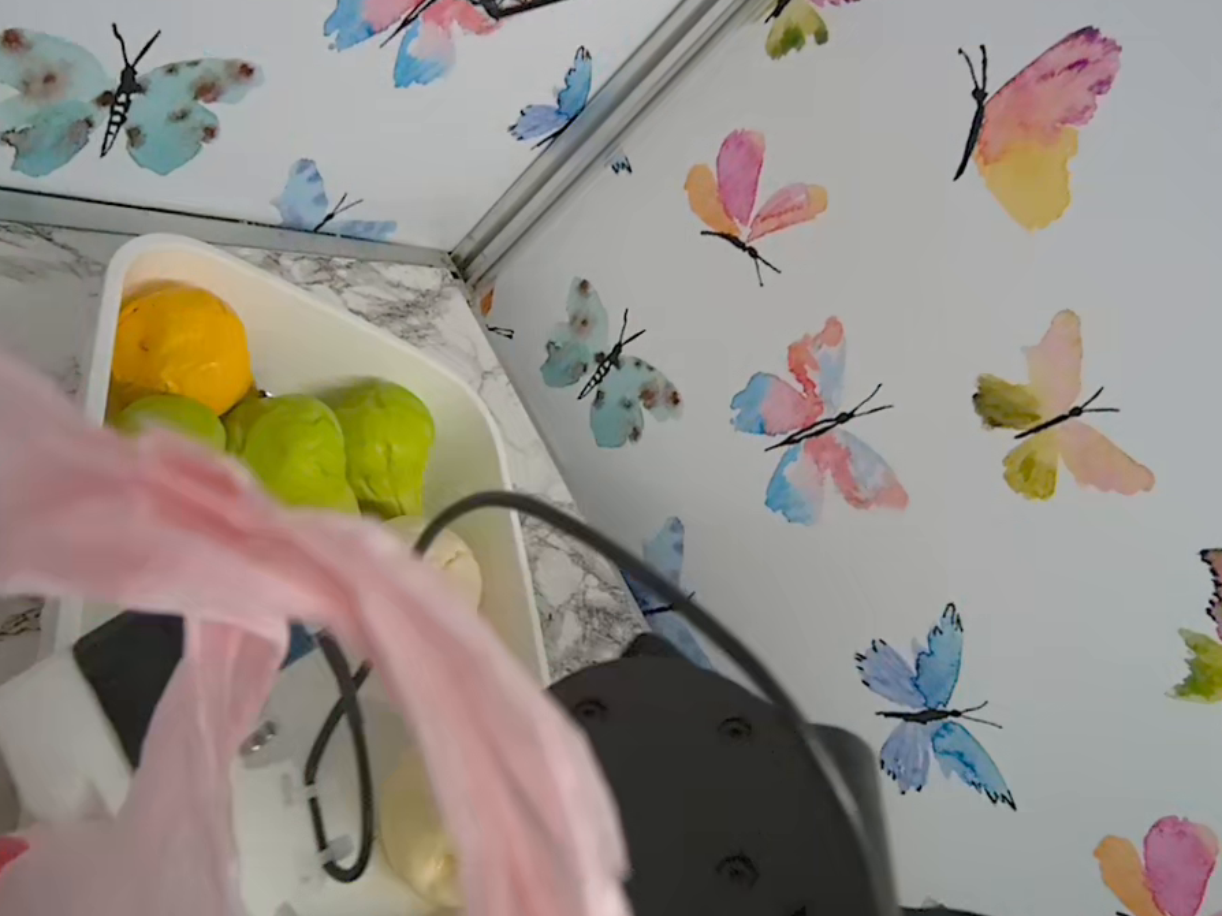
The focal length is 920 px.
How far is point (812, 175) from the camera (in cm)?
70.7
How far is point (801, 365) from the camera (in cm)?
72.5
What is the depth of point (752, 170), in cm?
73.3
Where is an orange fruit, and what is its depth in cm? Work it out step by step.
Position in the image: (185, 350)
Opposite edges: (179, 395), (190, 286)
Size in the image = sqrt((190 - 179)**2 + (395 - 286)**2) = 110 px
True size ~ 5.2 cm
Depth = focal length * true size / size in the image = 920 * 5.2 / 110 = 43.5 cm
